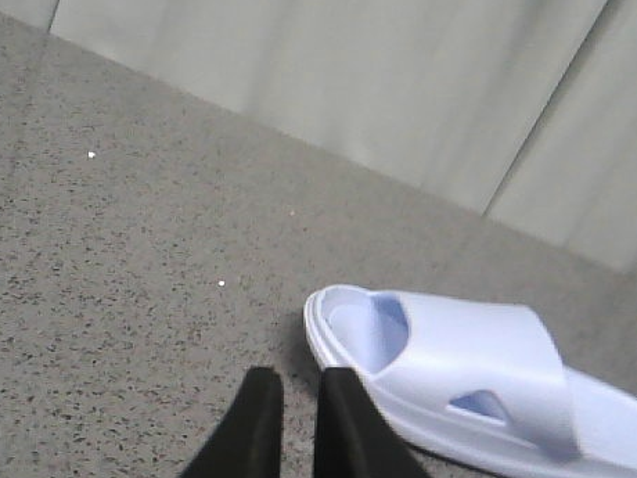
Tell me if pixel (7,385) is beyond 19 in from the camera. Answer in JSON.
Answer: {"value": false}
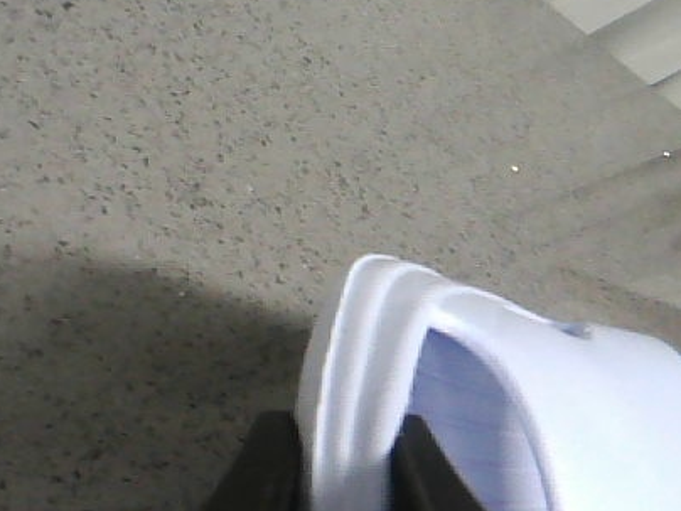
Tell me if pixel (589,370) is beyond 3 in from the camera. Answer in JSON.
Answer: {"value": true}
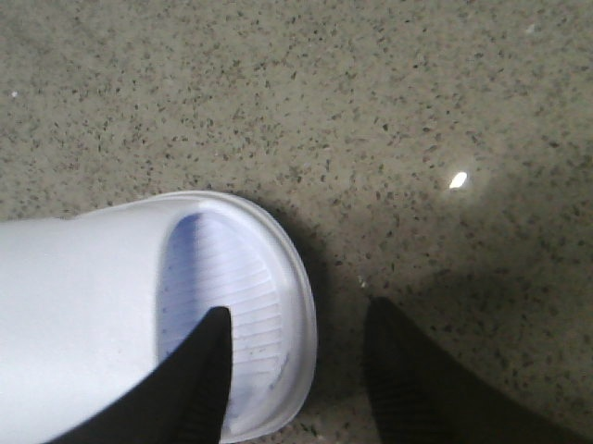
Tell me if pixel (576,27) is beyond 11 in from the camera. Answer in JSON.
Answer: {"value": false}
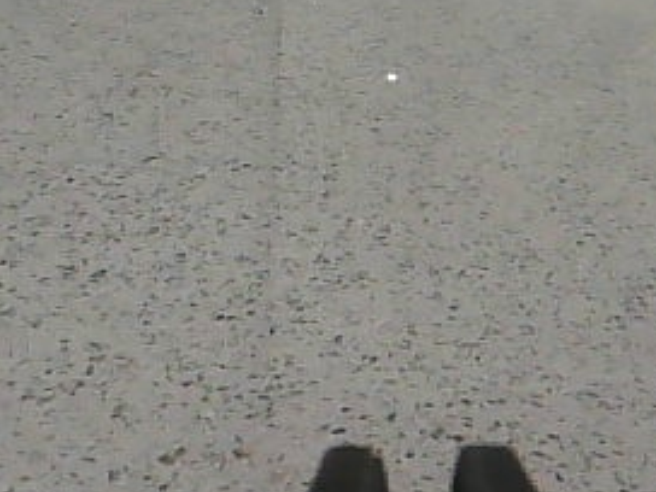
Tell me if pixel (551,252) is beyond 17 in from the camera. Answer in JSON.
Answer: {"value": false}
